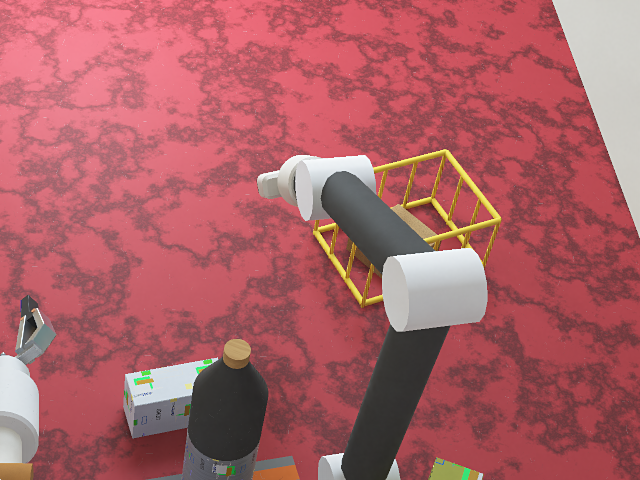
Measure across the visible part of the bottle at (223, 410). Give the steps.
Real span ≈ 8.5 cm
Opposite edges: (191, 407), (264, 416)
Span in the image = √((264 − 191)² + (416 − 407)²) = 74 px
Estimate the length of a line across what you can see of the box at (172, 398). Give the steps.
Real span ≈ 8.6 cm
Opposite edges: (167, 367), (178, 428)
Span in the image = √((178 − 167)² + (428 − 367)²) = 62 px
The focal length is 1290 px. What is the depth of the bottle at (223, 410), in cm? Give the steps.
Distance = focal length × real span / span in the image = 1290 × 8.5 / 74 = 148.2 cm
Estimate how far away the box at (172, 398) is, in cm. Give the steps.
Distance = focal length × real span / span in the image = 1290 × 8.6 / 62 = 178.9 cm
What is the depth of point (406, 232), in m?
1.351
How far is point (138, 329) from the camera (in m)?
1.833
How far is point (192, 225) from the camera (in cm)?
198.8
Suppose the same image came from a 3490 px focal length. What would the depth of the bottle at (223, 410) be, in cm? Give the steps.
Distance = focal length × real span / span in the image = 3490 × 8.5 / 74 = 400.9 cm
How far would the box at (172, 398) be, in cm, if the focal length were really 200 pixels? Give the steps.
Distance = focal length × real span / span in the image = 200 × 8.6 / 62 = 27.7 cm
